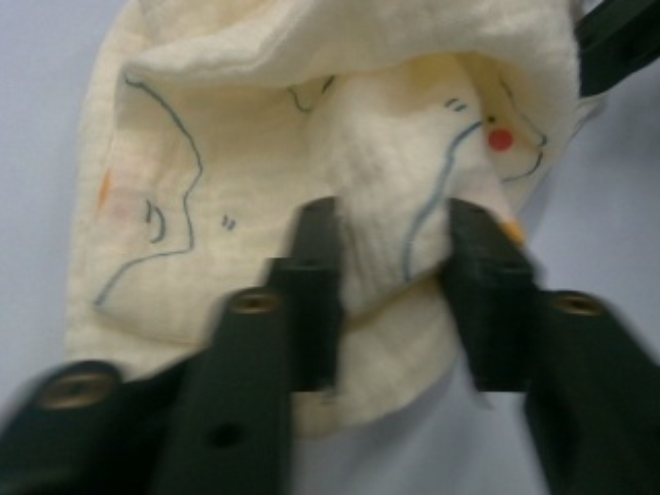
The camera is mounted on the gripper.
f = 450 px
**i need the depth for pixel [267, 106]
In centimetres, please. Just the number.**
13.3

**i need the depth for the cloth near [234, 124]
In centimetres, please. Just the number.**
13.2

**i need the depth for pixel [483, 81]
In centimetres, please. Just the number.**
11.2

